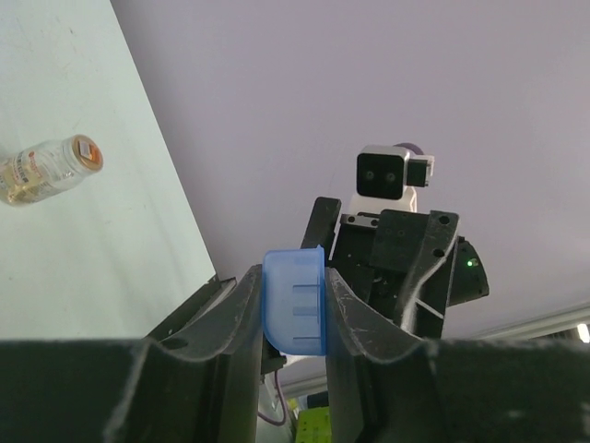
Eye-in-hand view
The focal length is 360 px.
The spot at pixel 536,288 is farther from the camera than the spot at pixel 209,387 by 72 cm.
Along the camera's viewing axis, the spot at pixel 423,65 is 72 cm out.
From the viewpoint of this photo, the spot at pixel 84,92 is 53 cm away.
The spot at pixel 306,425 has a depth from the camera of 91 cm.
The spot at pixel 192,258 sits 70 cm from the camera.
The distance between the camera and the spot at pixel 282,269 comes out to 13 cm.
A straight line from the spot at pixel 209,387 to the spot at pixel 536,288 would be 90 cm long.
Taking depth into account, the spot at pixel 192,258 and the spot at pixel 282,269 are 60 cm apart.
